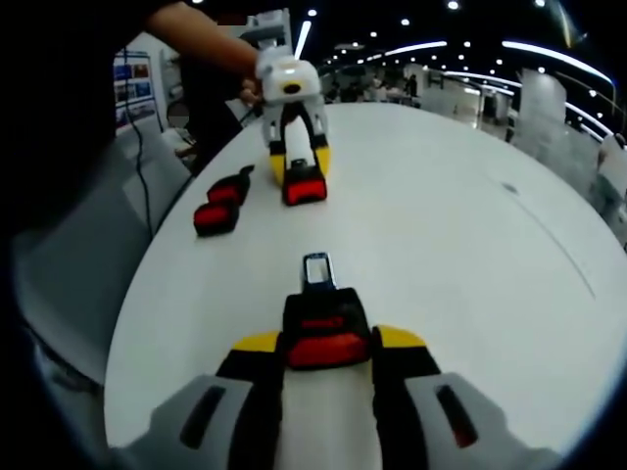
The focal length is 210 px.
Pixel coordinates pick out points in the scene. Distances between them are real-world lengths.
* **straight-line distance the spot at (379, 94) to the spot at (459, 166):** 545.0 cm.
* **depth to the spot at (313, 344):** 9.8 cm.
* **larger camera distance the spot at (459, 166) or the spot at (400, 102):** The spot at (400, 102).
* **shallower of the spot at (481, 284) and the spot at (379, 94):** The spot at (481, 284).
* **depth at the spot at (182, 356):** 11.4 cm.
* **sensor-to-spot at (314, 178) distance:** 23.9 cm.
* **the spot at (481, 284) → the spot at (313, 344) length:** 15.2 cm.
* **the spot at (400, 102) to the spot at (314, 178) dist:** 564.4 cm.
